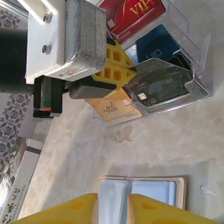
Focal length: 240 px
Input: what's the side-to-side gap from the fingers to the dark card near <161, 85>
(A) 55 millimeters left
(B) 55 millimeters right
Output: B
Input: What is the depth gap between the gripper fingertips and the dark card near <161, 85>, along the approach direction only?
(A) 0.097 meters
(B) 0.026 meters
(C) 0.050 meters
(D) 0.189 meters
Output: D
